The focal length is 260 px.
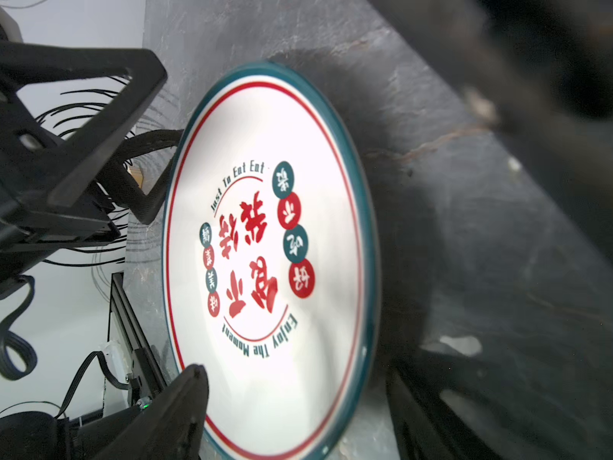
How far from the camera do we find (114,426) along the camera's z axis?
0.791 ft

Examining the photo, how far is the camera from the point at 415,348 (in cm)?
9.4

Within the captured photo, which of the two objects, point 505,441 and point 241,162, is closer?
point 505,441

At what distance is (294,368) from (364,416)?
3.5 centimetres

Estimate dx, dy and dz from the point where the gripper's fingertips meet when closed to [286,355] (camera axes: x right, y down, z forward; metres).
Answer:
(-0.006, 0.009, 0.035)

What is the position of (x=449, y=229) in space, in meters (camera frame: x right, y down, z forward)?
(0.047, 0.000, 0.087)

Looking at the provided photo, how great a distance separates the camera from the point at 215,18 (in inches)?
8.05

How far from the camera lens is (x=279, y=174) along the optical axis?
0.432 ft

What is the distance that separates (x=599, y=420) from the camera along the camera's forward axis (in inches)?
2.55

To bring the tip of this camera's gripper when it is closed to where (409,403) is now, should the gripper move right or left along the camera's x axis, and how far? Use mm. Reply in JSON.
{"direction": "right", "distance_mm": 35}

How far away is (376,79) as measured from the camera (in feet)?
0.35

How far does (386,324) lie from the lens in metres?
0.10

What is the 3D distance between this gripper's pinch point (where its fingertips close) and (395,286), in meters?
0.05

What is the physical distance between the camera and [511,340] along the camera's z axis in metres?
0.08

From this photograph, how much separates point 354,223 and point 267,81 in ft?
0.27

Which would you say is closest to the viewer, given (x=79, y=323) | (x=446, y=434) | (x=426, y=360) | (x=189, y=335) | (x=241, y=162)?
(x=446, y=434)

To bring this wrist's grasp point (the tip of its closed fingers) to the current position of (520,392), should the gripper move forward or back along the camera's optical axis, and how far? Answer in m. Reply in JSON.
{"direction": "back", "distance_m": 0.020}

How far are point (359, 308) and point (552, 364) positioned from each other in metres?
0.05

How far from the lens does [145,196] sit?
8.18 inches

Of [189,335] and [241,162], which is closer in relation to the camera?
[241,162]

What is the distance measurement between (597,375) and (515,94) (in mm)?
71

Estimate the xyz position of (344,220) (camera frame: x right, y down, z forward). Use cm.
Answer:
(1.4, -0.3, 9.9)

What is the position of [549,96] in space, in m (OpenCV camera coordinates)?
(0.064, -0.033, 0.071)

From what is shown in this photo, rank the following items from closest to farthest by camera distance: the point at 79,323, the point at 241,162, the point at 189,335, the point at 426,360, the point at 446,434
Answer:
the point at 446,434 → the point at 426,360 → the point at 241,162 → the point at 189,335 → the point at 79,323

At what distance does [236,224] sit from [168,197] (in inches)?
3.21

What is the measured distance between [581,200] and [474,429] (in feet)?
0.22

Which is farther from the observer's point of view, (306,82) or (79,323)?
(79,323)
